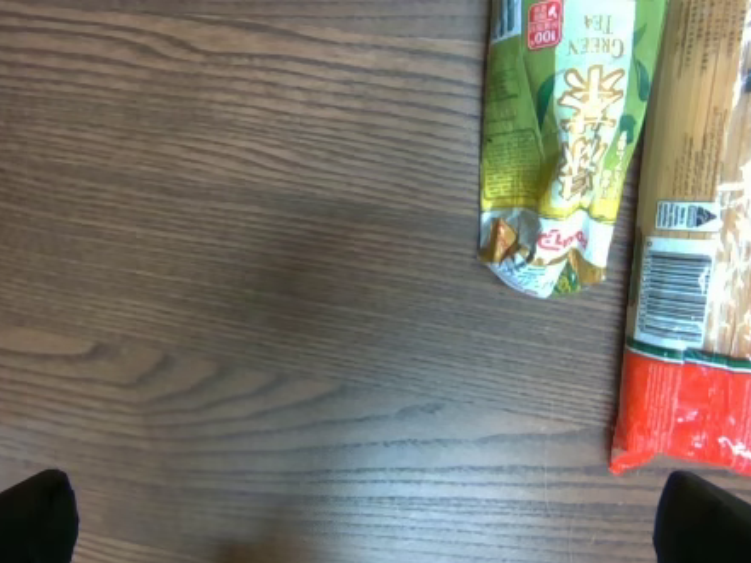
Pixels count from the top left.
Q1. In order to align with the green packet @ x=576, y=48, should the arm translate left or right? Reply in plain English.
A1. The answer is right.

Q2. If I want the jaws centered on the green packet @ x=576, y=48 vertically in the wrist view, how far up or down do I go? Reply in plain English.
A2. Offset is 0.070 meters up.

Q3. How far in front of the end effector tip, along its axis, is the green packet @ x=576, y=48? Reply in plain English.
A3. The green packet @ x=576, y=48 is 0.135 meters ahead.

